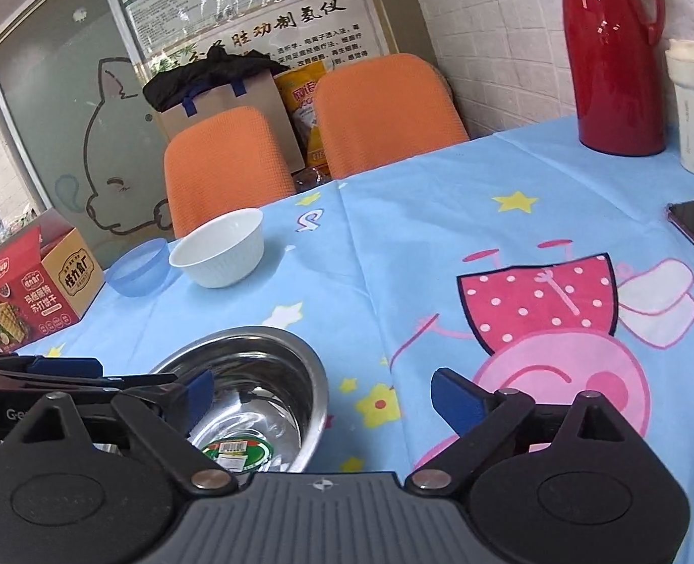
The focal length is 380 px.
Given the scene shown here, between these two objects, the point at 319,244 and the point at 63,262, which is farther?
the point at 63,262

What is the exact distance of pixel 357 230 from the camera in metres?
0.39

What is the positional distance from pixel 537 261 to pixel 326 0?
1.28 meters

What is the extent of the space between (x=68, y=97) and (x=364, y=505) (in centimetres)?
181.4

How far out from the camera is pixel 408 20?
1.12 metres

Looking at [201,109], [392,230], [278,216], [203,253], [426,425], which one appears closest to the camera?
[426,425]

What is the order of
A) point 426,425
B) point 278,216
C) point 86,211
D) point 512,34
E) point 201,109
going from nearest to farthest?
point 426,425 → point 278,216 → point 512,34 → point 201,109 → point 86,211

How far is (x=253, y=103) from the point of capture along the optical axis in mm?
1095

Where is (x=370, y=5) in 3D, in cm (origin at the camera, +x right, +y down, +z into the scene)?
(9.8, -98.6, 107.9)

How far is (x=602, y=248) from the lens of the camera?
0.24m

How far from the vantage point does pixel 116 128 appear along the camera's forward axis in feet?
4.14

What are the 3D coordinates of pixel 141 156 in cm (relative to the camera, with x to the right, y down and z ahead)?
(-85.5, -52.7, 134.5)

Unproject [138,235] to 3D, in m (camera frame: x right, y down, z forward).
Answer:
(-0.955, -0.213, 1.533)

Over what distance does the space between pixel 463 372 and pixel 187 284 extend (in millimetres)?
333

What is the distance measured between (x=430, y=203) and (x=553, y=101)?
0.50 metres

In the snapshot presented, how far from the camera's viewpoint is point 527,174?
0.38 m

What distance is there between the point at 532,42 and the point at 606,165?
17.16 inches

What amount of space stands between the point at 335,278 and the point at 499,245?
0.14 meters

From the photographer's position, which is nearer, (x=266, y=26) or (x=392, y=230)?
(x=392, y=230)

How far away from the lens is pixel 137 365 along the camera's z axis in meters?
0.31

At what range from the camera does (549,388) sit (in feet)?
0.58

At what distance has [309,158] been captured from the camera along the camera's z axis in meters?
1.23

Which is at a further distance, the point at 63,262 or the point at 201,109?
the point at 201,109
